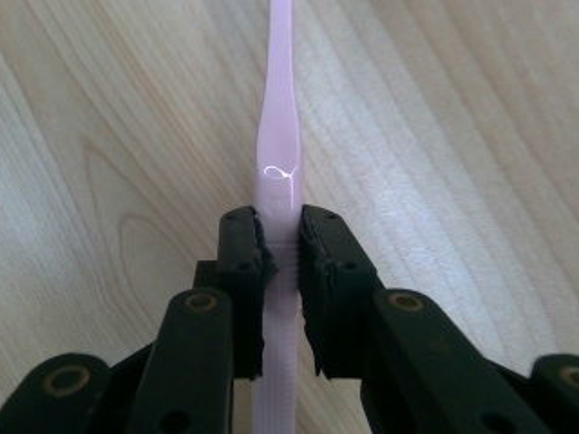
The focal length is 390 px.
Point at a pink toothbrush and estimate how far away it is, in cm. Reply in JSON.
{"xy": [277, 154], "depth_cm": 10.5}
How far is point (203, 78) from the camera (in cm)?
14.0
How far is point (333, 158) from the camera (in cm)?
13.9
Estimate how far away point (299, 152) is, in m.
0.105
